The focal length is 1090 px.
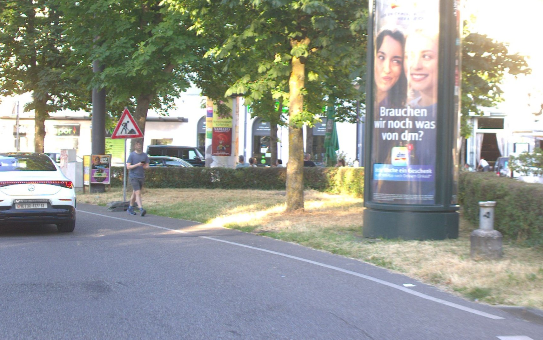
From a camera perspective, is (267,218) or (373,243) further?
(267,218)

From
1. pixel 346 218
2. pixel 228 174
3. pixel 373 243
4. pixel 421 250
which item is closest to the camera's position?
pixel 421 250

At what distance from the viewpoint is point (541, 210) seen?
15.0 meters

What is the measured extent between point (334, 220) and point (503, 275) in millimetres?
9075

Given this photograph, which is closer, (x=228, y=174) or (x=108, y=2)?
(x=108, y=2)

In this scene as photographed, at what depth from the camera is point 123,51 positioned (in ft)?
95.0

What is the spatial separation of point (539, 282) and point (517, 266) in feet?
5.07

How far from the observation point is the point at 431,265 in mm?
13506

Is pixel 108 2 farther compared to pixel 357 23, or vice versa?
pixel 108 2

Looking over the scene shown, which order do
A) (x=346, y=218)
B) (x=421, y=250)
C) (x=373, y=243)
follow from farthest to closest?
(x=346, y=218) → (x=373, y=243) → (x=421, y=250)

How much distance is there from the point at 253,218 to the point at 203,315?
1177 centimetres

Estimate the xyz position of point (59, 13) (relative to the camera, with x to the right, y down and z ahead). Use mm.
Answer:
(-7276, -5330, 37168)

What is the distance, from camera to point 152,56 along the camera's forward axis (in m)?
28.2

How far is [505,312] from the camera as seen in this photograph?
10236 mm

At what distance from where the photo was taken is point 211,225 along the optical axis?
21.6m

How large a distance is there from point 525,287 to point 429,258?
2.81 metres

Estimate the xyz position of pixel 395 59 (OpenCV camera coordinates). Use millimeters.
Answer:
(1938, -1709, 16986)

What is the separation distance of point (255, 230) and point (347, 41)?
3906 millimetres

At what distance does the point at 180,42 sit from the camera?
28328 millimetres

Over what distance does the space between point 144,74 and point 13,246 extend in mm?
11987

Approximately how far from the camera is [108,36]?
3156 centimetres

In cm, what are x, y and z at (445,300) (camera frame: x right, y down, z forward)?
(177, 132, 1110)

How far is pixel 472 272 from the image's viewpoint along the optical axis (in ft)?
40.3
